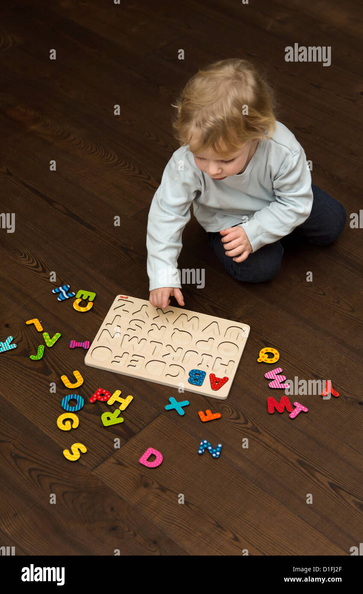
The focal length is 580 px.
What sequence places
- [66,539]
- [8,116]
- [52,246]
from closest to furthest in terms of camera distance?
[66,539], [52,246], [8,116]

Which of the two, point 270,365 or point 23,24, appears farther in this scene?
point 23,24

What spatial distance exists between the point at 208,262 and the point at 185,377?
1.04 ft

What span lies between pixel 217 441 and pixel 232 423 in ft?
0.15

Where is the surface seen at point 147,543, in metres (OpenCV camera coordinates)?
(-0.05, 0.38, 0.90)

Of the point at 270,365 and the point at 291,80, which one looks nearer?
the point at 270,365

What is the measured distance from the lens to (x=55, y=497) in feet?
3.11

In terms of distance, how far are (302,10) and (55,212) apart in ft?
4.00

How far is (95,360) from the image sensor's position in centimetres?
110

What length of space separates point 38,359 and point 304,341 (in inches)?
20.6

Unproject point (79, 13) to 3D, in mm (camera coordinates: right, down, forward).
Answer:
(-350, -977, 1984)

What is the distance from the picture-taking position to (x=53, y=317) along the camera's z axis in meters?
1.18

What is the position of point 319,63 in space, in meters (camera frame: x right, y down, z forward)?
(0.43, -0.72, 1.79)

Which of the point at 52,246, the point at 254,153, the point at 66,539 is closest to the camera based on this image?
the point at 66,539

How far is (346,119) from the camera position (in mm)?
1604

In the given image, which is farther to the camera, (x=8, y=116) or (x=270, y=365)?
(x=8, y=116)

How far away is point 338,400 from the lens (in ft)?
3.45

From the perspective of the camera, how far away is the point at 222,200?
3.79 ft

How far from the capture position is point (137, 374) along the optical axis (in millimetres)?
1077

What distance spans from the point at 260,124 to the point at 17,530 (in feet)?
2.54

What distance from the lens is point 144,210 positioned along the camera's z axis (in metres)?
1.39

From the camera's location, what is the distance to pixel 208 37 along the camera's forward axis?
6.16ft

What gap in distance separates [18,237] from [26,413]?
0.47 m
